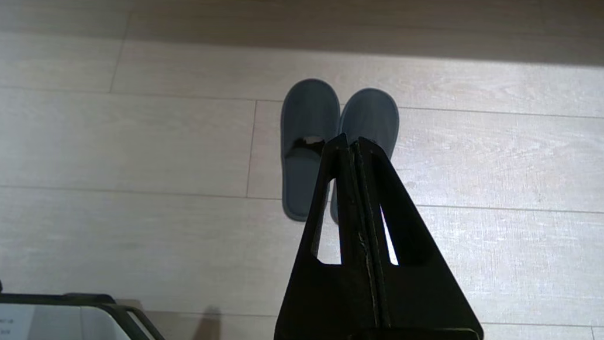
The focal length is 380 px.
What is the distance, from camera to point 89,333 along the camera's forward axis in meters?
0.390

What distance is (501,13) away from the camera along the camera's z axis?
2.626ft

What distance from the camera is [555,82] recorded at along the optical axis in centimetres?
74.9

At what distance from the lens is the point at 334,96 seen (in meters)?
0.723

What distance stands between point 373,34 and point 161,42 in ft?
1.445

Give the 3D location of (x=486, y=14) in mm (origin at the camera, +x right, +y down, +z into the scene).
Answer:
(408, -343, 800)

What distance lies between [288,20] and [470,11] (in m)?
0.403

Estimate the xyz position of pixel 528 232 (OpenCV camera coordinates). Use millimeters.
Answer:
(409, 113, 660)

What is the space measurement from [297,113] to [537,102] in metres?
0.490

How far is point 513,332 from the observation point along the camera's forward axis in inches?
24.04

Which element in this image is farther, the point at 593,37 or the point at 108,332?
the point at 593,37

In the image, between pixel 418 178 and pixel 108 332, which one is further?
pixel 418 178

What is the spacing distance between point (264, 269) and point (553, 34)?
782 mm

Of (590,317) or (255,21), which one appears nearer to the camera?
(590,317)

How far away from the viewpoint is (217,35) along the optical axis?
30.97 inches

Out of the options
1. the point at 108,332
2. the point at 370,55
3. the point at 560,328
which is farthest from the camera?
the point at 370,55

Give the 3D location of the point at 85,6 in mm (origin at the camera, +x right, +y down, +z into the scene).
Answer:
(-460, -348, 809)

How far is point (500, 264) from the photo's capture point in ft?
2.114

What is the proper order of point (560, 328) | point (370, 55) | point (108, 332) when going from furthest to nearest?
point (370, 55) > point (560, 328) > point (108, 332)

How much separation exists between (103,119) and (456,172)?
676mm

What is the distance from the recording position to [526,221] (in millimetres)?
666

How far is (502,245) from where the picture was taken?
25.75 inches

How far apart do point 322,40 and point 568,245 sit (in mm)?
614
